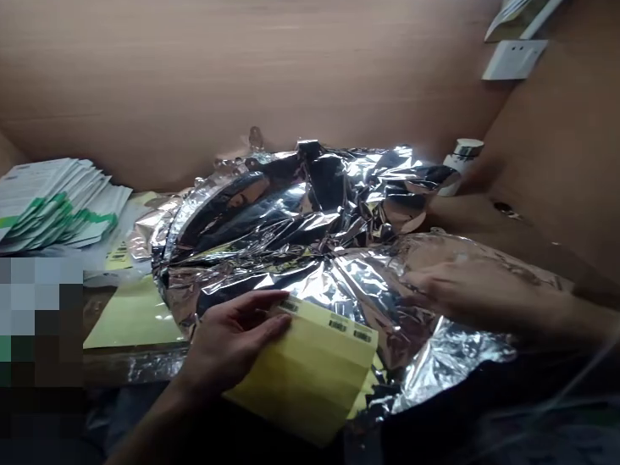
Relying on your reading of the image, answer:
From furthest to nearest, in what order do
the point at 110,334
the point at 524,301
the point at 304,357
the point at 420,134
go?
the point at 420,134 → the point at 110,334 → the point at 304,357 → the point at 524,301

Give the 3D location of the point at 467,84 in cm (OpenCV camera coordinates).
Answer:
(34.6, -43.4, 56.4)

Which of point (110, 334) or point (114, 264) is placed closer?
point (110, 334)

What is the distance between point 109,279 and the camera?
486 millimetres

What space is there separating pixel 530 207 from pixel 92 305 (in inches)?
35.78

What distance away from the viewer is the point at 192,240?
402 millimetres

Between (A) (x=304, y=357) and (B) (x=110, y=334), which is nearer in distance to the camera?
(A) (x=304, y=357)

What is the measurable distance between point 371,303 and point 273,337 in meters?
0.206

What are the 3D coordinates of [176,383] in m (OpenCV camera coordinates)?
(-0.122, 0.180, 0.253)

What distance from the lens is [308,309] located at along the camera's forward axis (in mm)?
338

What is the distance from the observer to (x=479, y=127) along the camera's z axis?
0.656 metres

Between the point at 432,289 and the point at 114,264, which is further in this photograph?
the point at 114,264

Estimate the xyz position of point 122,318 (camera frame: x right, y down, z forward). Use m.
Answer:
(-0.296, 0.178, 0.423)

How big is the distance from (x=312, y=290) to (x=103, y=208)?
0.569 metres

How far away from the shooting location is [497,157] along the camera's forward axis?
67.2 centimetres

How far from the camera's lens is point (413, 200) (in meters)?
0.549

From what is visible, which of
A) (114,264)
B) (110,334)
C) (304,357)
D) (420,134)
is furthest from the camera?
(420,134)

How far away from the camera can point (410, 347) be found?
0.402 meters

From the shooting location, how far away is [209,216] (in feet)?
1.379

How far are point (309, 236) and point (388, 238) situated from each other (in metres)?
0.177

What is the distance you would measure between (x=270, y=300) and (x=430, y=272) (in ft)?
0.624

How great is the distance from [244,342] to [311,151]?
422 millimetres

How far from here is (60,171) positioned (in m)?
0.525
